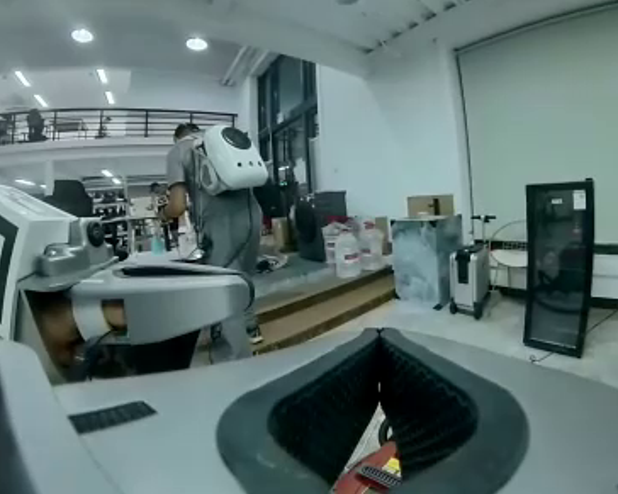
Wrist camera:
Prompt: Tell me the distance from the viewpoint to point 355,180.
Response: 342.3 centimetres or so.

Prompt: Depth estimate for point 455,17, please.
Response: 160.0 centimetres or so.

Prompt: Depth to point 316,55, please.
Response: 241.2 centimetres or so.

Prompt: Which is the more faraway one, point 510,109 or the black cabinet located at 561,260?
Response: Point 510,109 lies farther out.

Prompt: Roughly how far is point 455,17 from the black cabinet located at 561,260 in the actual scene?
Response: Around 245.5 centimetres, point to point.

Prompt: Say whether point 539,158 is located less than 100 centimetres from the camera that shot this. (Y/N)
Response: N

